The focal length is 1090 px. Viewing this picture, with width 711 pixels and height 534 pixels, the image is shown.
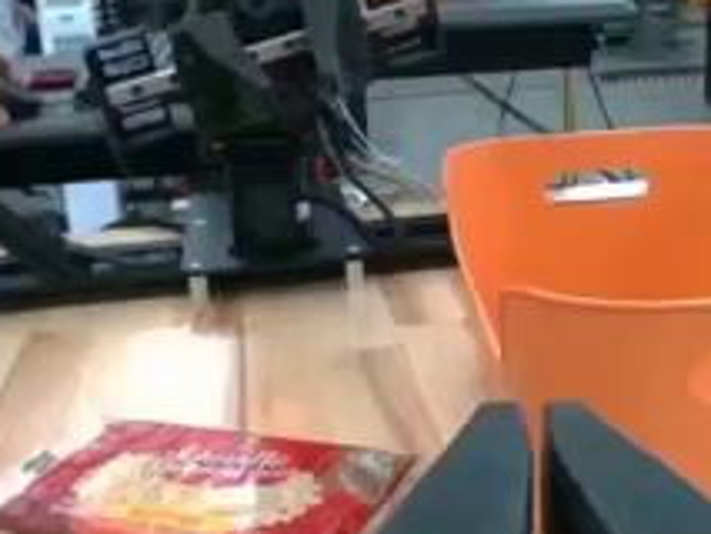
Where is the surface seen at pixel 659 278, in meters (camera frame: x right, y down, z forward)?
(0.180, 0.007, 0.625)

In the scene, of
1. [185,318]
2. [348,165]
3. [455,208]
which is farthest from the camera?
[348,165]

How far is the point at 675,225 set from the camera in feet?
2.026

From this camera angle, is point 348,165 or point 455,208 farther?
point 348,165

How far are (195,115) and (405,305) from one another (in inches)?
8.16

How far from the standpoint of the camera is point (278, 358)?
64.7 cm

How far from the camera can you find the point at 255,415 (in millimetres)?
579

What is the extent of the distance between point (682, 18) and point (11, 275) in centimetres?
469.5

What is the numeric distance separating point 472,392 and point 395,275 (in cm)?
20.6

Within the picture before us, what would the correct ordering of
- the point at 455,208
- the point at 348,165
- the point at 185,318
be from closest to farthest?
the point at 455,208
the point at 185,318
the point at 348,165

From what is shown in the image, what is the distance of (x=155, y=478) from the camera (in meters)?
0.491

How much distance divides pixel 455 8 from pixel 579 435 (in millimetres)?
1046

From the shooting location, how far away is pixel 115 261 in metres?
0.780

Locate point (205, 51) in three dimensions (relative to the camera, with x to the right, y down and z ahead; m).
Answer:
(-0.076, -0.111, 0.563)

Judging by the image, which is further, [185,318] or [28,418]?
[185,318]

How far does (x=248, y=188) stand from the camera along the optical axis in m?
0.752

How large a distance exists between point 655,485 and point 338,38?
1.642 feet

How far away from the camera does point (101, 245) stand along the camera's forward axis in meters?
0.831

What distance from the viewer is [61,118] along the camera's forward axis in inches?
41.07

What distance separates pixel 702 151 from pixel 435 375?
199mm

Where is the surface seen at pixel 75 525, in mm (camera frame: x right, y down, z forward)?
(-115, 107, 459)

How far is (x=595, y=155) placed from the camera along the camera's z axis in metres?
0.616
